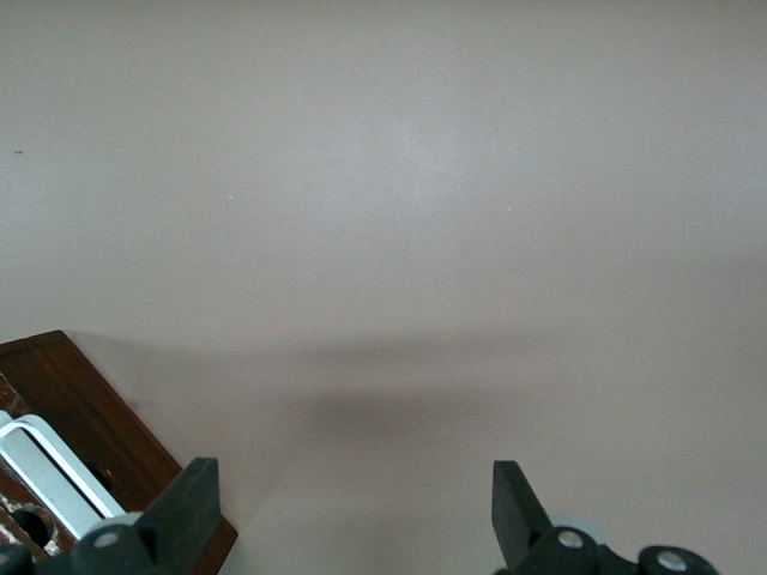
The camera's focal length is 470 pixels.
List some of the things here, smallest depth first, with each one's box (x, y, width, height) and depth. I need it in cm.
1. silver metal handle: [0, 410, 125, 129], 42.9 cm
2. dark brown wooden box: [0, 331, 237, 244], 51.7 cm

